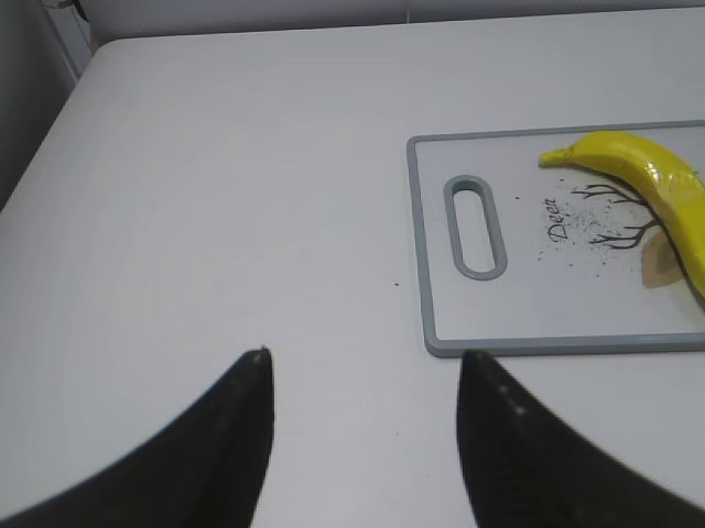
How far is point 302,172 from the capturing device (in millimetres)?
497

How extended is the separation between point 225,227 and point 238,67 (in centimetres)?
24.3

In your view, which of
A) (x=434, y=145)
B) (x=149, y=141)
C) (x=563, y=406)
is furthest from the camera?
(x=149, y=141)

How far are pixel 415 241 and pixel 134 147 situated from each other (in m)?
0.299

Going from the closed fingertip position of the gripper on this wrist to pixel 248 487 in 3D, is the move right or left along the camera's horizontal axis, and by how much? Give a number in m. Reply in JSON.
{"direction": "left", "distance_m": 0.022}

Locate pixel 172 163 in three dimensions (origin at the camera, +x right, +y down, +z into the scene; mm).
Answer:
(-175, -81, 517)

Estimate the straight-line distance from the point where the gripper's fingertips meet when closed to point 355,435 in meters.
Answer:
0.237

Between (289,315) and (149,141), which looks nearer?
(289,315)

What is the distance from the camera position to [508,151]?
48.9 cm

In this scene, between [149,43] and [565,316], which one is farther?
[149,43]

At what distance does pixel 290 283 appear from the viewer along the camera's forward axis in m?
0.419

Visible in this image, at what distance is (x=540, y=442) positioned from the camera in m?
0.081

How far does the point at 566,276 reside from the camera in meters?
0.399

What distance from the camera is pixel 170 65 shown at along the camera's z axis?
2.051 ft

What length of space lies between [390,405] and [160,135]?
14.28 inches

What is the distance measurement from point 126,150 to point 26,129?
17.4 cm

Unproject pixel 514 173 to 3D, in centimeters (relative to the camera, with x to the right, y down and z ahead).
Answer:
(13.8, -6.5, 47.0)

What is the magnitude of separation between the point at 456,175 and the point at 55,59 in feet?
1.731

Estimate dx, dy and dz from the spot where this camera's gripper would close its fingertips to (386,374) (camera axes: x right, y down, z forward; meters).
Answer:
(0.018, 0.053, 0.246)

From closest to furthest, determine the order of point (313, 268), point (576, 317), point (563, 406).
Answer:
point (563, 406)
point (576, 317)
point (313, 268)

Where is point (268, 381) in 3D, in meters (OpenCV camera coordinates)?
(-0.018, 0.028, 0.114)

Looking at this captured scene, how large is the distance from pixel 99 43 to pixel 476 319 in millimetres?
592

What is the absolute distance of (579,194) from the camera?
1.471 feet

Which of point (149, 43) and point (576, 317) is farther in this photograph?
point (149, 43)

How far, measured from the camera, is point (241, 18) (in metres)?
0.663

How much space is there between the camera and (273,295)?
41.3cm

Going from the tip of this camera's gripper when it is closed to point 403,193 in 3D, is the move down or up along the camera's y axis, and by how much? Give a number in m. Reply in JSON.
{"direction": "up", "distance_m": 0.081}
